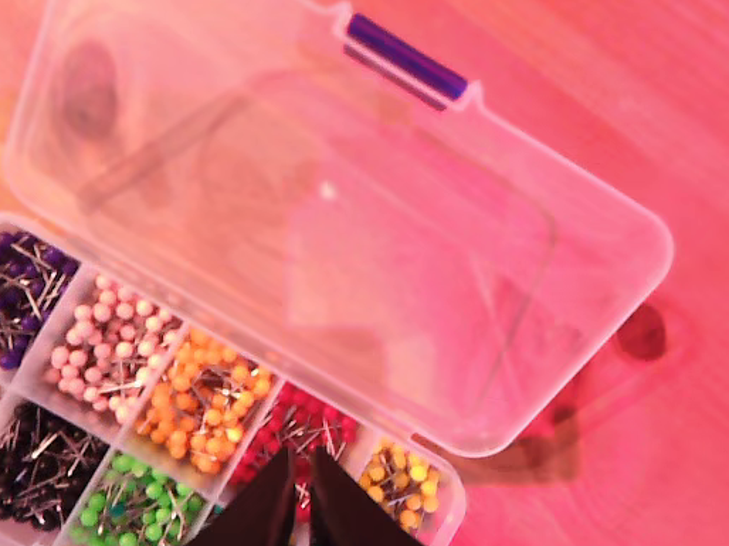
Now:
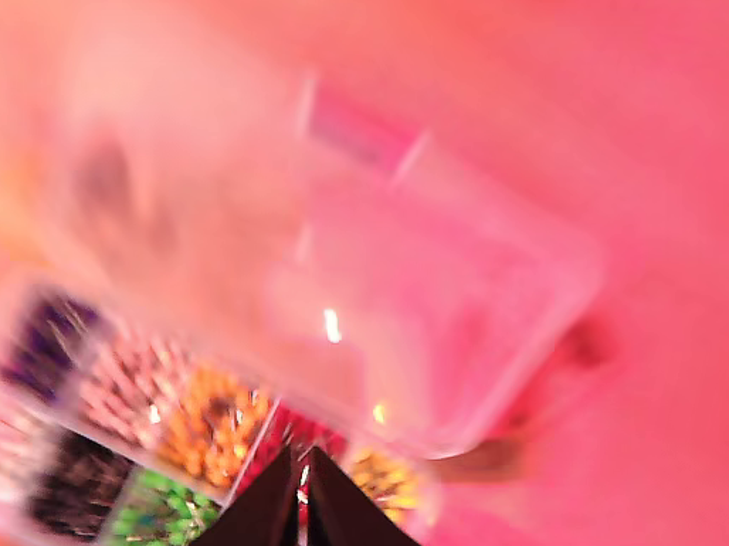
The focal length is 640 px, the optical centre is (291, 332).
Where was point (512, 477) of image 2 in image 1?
[549, 484]
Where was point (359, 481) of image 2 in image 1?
[372, 478]
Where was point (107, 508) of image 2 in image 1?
[74, 494]
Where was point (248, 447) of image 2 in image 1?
[244, 430]
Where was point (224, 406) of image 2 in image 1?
[218, 382]
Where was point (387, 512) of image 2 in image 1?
[400, 515]
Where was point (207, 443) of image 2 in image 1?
[196, 423]
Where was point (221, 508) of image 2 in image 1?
[210, 501]
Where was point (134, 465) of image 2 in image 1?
[108, 446]
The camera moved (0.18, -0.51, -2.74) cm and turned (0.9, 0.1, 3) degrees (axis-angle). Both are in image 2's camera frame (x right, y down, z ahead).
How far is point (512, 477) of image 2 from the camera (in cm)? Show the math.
In image 1: (549, 484)
Lens distortion: small
Without the rotation = (549, 484) rotated by (-0.9, -0.1, -3) degrees = (557, 481)
Shift in x = 557 − 512 = 45 px
Pixels from centre = 557 − 291 = 266 px
Depth = (focal length × move right − pixels from centre × move ahead) / shift = (640 × 0.18 − 266 × (-2.74)) / 45 = (115.2 − (-728.84)) / 45 = 844.04 / 45 = 18.8 cm
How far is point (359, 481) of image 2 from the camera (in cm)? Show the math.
In image 1: (372, 478)
Lens distortion: small
Without the rotation = (372, 478) rotated by (-0.9, -0.1, -3) degrees = (379, 484)
Shift in x = 379 − 359 = 20 px
Pixels from centre = 379 − 291 = 88 px
Depth = (focal length × move right − pixels from centre × move ahead) / shift = (640 × 0.18 − 88 × (-2.74)) / 20 = (115.2 − (-241.12)) / 20 = 356.32 / 20 = 17.8 cm
